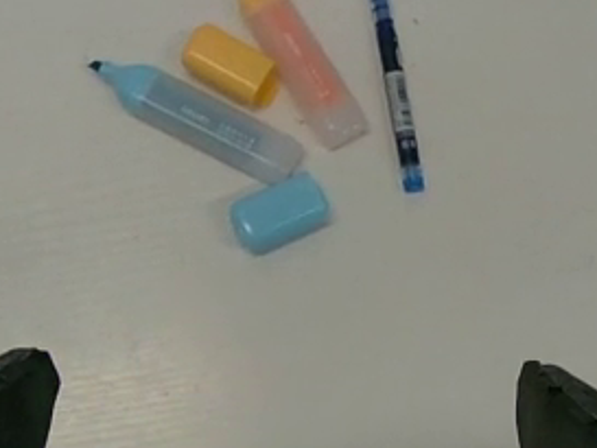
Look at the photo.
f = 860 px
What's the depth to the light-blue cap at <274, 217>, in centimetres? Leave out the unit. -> 37
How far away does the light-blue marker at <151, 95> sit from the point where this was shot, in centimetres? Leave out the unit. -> 38
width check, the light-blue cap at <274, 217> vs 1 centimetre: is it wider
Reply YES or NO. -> YES.
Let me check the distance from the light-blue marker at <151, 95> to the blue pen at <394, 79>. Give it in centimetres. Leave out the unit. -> 11
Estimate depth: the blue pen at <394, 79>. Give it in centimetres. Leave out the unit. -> 40
